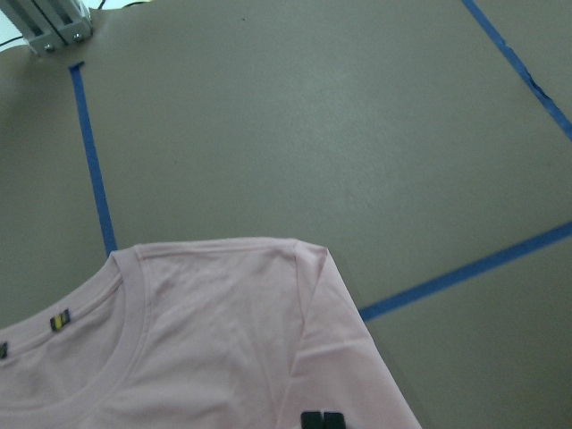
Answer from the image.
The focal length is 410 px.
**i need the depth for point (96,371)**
0.309 meters

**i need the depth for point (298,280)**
0.323 meters

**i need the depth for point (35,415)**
0.302 meters

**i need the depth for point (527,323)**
0.292 meters

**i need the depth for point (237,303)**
0.321 meters

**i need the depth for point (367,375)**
0.290 meters

